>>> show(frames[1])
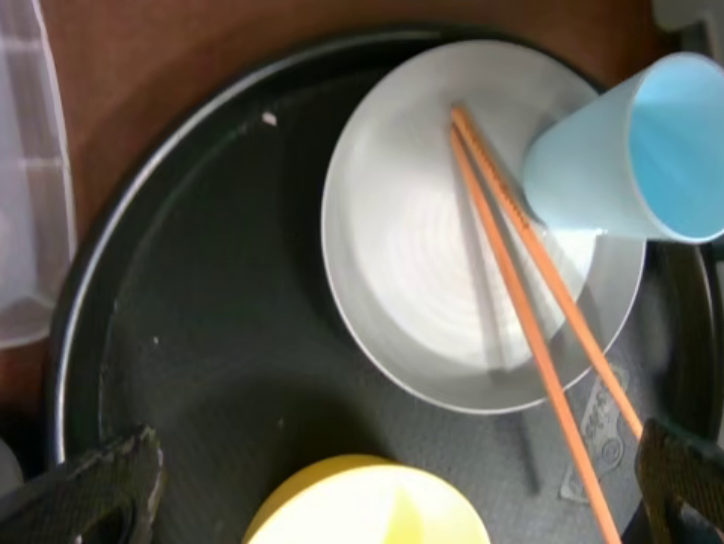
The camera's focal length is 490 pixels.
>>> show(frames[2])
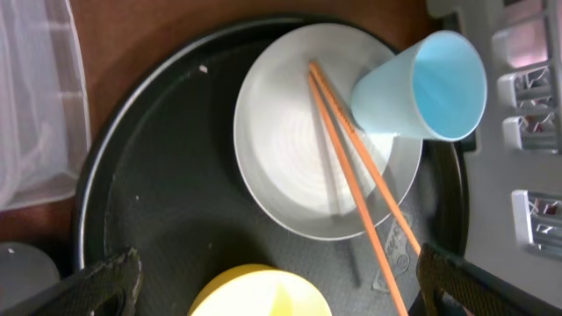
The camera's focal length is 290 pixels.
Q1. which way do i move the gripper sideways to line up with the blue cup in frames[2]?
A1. right

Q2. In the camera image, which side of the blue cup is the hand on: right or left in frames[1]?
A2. left

